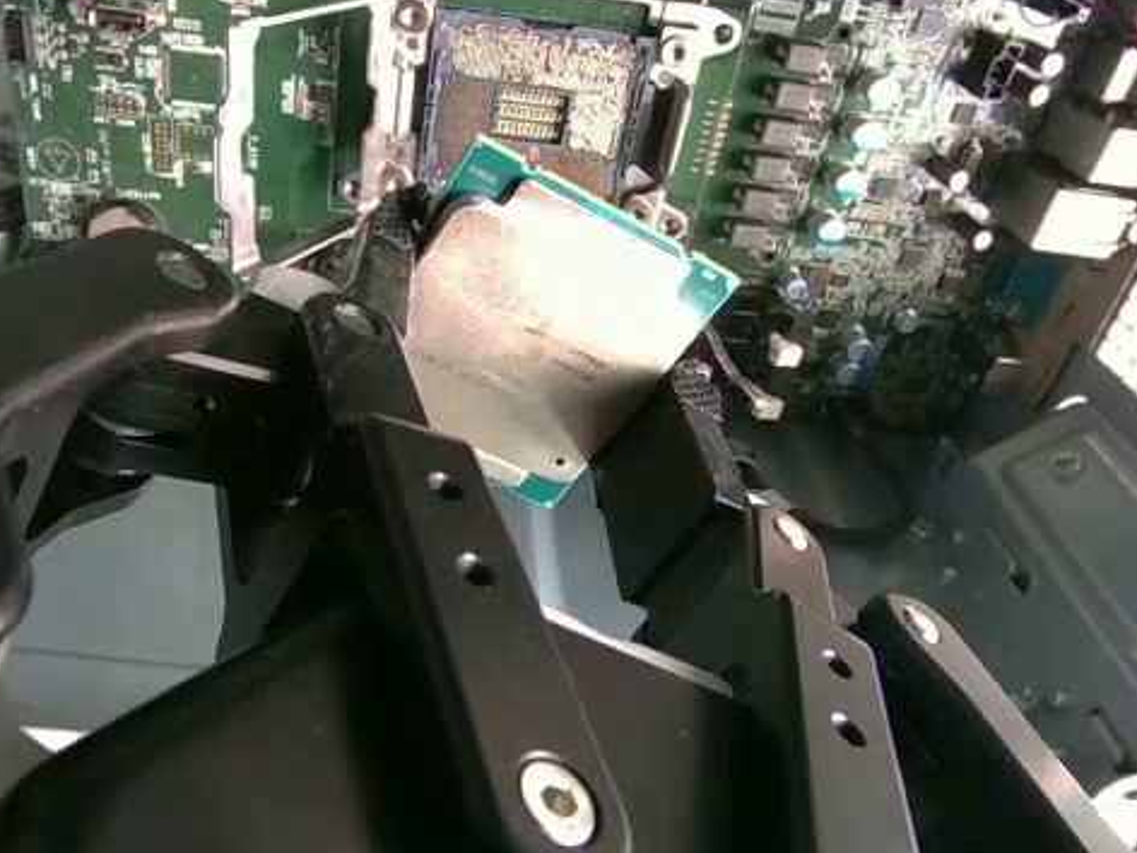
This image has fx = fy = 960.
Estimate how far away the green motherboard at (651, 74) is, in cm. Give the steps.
True size ≈ 27.9 cm
Edge pixels: (15, 74), (1058, 74)
Size in the image = 1058 − 15 = 1043 px
Distance from the camera = focal length × true size / size in the image = 960 × 27.9 / 1043 = 25.7 cm
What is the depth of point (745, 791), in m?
0.080
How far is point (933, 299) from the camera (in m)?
0.296
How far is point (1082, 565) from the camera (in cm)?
22.9
